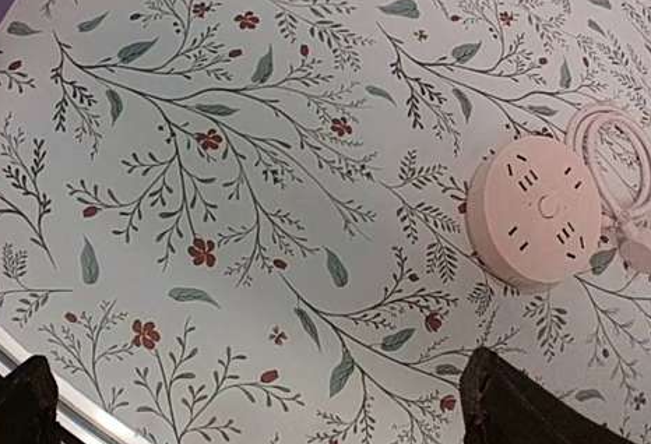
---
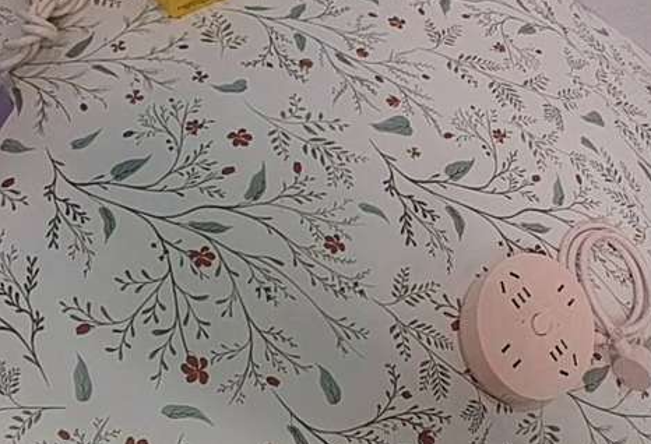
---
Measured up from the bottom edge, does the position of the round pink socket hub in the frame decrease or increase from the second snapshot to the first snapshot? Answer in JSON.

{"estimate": "increase"}

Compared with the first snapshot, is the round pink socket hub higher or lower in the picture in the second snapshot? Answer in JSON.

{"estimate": "lower"}

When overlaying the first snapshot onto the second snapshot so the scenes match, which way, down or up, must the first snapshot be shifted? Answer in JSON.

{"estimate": "down"}

